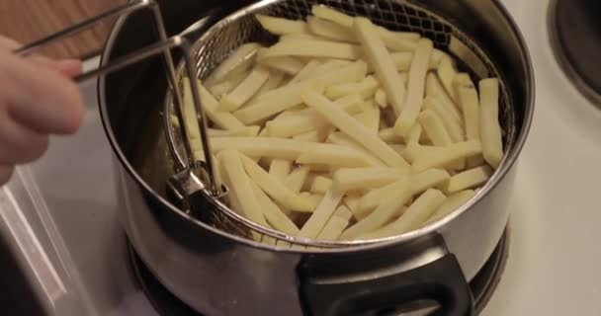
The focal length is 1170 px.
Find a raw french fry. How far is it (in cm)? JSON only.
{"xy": [295, 92], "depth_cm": 61.6}
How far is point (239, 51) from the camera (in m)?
0.667
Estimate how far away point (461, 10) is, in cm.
66.1
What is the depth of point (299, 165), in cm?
60.7
